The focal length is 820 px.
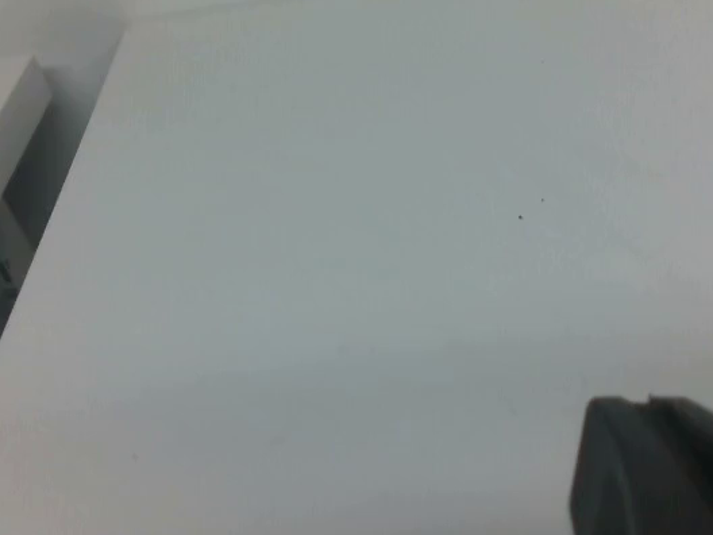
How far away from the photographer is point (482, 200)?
1.155 feet

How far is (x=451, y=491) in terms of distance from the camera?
10.05 inches

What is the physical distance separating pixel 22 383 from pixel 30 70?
0.30m

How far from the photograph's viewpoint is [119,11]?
548 mm

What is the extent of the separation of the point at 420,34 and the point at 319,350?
0.23 m

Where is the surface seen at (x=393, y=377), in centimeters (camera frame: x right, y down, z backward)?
(1.3, 3.9, -29.2)

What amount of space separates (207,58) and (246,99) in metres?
0.06

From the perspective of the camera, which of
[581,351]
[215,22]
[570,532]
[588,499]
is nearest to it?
[588,499]

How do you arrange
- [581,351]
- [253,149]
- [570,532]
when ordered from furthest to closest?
[253,149]
[581,351]
[570,532]

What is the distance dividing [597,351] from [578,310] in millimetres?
20

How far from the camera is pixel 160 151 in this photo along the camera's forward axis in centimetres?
43.3

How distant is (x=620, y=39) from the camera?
42.1 centimetres

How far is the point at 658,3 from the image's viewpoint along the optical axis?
43.8cm

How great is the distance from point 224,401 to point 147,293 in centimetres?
7.7

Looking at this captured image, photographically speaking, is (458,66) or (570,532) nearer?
(570,532)

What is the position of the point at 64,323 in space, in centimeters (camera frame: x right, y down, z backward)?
(-12.4, 2.4, -34.8)

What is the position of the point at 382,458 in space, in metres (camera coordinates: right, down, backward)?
(0.008, 0.062, -0.268)

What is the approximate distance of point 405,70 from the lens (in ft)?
1.45

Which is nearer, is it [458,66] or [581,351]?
[581,351]

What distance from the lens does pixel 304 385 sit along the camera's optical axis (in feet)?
0.97

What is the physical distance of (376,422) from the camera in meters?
0.28

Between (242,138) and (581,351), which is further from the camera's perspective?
(242,138)

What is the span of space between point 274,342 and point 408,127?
0.470 feet
